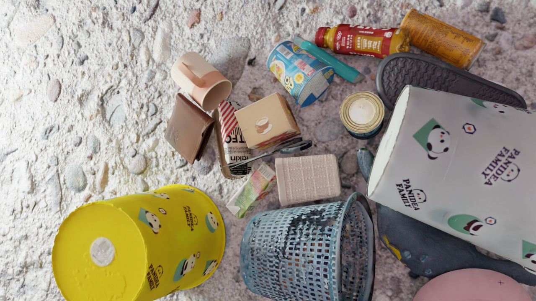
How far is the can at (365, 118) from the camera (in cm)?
69.9
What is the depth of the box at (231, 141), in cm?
80.1
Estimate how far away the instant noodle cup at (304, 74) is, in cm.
75.2
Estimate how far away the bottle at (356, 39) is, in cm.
72.3
